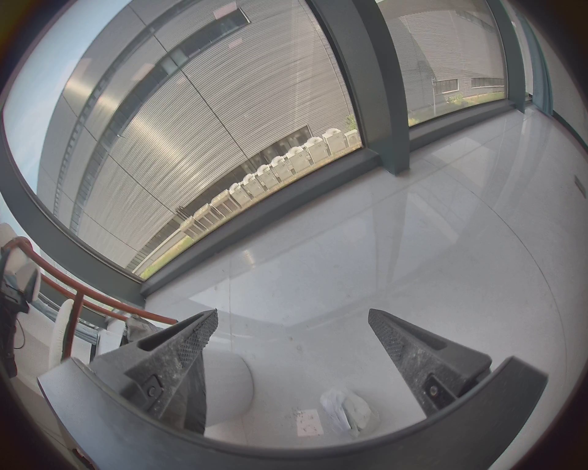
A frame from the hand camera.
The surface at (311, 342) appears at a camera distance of 30.3 centimeters.
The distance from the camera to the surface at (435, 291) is 24.6 centimeters.
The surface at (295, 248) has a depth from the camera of 47.6 centimeters.
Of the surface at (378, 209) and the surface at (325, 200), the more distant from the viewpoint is the surface at (325, 200).
